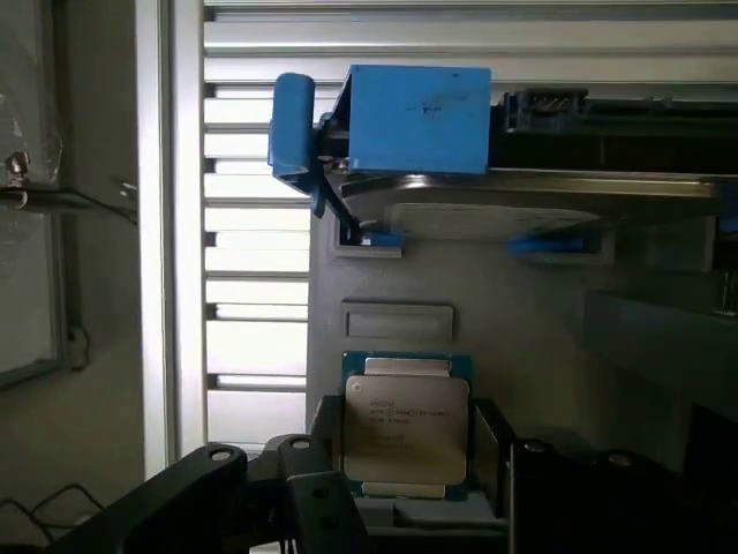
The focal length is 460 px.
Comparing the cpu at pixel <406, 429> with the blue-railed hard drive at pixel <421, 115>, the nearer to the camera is the blue-railed hard drive.
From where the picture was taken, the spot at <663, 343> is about 16.3 cm away.
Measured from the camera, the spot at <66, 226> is 107.5 cm away.
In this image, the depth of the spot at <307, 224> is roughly 24.5 cm.
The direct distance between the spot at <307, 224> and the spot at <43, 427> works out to 123.7 cm.
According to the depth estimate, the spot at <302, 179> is 9.6 cm from the camera.
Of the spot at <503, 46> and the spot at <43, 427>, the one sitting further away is the spot at <43, 427>.
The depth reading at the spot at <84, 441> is 111.8 cm.
